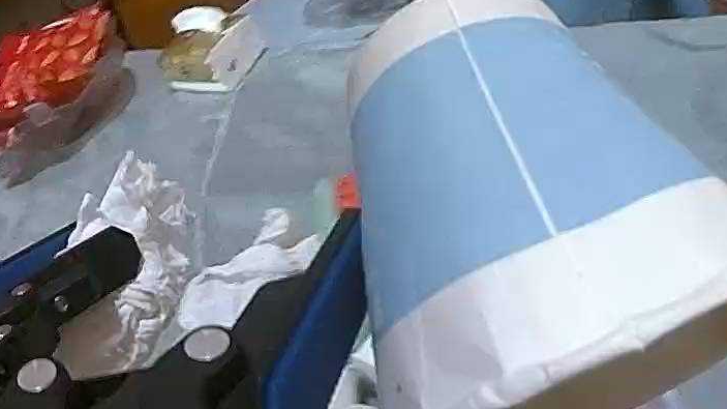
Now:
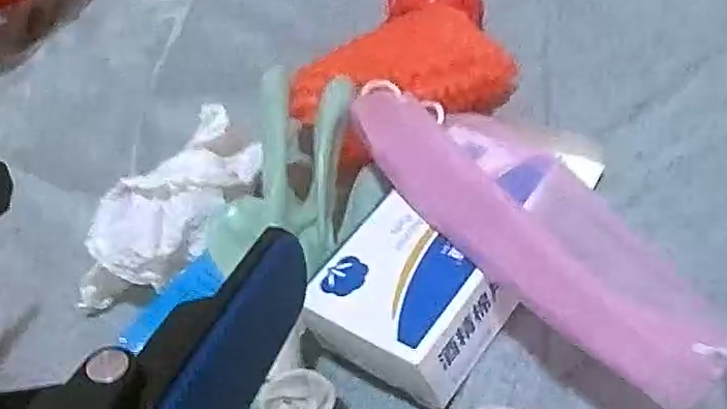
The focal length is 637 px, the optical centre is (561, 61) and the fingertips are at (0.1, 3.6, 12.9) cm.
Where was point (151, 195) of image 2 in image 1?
[230, 280]
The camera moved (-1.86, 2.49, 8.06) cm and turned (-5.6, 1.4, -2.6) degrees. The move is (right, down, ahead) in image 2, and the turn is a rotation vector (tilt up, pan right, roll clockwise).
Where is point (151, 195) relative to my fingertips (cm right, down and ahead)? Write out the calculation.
In image 1: (230, 280)
Lens distortion: too large to triangulate
Depth by eye ≈ 23.5 cm
Right of the camera ≈ -18.2 cm
Down from the camera ≈ 5.9 cm
From the fingertips = (right, down, depth) - fingertips = (-18.2, 5.9, 23.5) - (0.1, 3.6, 12.9) = (-18.3, 2.3, 10.6) cm
Would the fingertips close on that exact spot? no
